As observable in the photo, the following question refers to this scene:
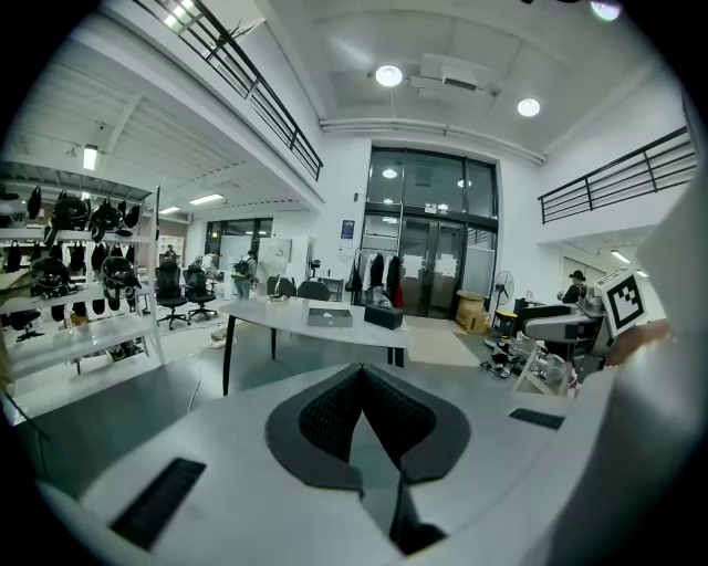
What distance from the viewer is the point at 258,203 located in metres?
4.03

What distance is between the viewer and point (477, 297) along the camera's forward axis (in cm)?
320.5

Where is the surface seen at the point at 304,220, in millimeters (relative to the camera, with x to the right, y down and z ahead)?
(-1277, -1570, 3899)

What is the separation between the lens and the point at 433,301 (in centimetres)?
384.9

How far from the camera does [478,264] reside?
3.65 m

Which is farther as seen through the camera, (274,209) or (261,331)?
(274,209)

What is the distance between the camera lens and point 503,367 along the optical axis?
1.53 meters

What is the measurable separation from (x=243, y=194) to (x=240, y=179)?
0.84m

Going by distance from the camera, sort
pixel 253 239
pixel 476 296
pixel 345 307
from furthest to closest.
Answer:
pixel 253 239, pixel 476 296, pixel 345 307

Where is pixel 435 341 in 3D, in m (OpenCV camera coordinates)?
(1.297, 0.946, 2.520)

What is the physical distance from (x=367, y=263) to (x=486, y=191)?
3.87 m

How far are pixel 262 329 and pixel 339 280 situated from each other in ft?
6.60

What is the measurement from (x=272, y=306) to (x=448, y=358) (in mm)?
2178

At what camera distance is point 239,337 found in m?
1.85

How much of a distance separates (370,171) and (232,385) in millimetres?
4884

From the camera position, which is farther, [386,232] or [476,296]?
[386,232]

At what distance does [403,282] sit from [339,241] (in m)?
1.81

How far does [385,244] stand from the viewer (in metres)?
3.93

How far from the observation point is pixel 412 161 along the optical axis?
3720mm

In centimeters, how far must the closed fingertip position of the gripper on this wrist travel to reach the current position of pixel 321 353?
195.7

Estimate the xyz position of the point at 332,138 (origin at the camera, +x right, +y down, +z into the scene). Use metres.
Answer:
(-0.641, -3.901, 3.633)

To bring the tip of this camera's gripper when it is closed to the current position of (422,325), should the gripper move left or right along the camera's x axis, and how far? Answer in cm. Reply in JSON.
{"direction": "right", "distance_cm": 135.4}

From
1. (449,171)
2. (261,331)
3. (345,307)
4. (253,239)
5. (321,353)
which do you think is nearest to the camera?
(345,307)

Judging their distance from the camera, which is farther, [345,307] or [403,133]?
[403,133]

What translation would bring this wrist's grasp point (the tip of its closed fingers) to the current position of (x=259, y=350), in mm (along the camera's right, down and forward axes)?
(-1103, 710, 1552)

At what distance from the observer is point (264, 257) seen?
12.034ft

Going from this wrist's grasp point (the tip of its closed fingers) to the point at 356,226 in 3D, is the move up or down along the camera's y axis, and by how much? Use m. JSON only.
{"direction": "up", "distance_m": 1.396}
